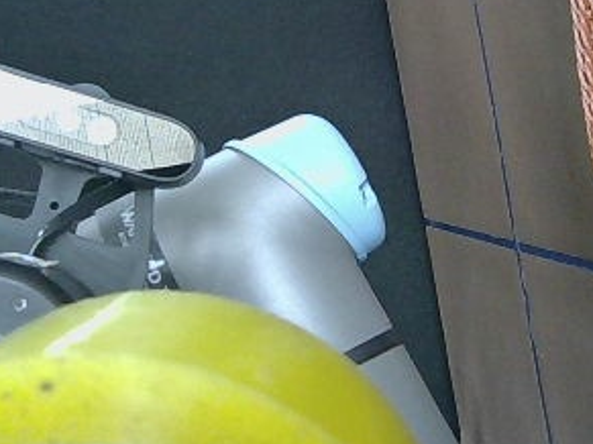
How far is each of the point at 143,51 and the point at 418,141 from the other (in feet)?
1.369

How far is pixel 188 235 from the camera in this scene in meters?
0.452

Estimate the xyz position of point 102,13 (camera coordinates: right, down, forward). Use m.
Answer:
(-0.279, -0.301, 1.349)

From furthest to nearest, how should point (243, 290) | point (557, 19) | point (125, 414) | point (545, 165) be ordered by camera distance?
point (545, 165) > point (557, 19) > point (243, 290) > point (125, 414)

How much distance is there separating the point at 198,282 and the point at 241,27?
3.184ft

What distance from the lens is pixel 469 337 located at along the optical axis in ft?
4.060

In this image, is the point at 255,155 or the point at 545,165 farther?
the point at 545,165

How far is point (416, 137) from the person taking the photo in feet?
4.356

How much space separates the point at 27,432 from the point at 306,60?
130.1cm

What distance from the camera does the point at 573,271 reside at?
2.741ft

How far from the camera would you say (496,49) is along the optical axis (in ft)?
3.021

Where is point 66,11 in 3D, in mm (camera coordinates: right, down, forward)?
(-330, -302, 1344)

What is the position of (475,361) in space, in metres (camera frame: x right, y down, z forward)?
(0.233, 0.180, 1.236)

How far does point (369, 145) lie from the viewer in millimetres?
1389

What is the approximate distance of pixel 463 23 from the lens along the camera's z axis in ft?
3.308

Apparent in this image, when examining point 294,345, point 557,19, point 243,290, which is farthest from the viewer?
point 557,19

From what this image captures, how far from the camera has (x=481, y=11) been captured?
93.9cm

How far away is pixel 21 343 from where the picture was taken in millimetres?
111

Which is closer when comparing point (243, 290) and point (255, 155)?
point (243, 290)

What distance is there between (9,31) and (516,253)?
792 mm

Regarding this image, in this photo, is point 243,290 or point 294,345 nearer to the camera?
point 294,345

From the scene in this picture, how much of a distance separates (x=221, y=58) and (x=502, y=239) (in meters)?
0.540
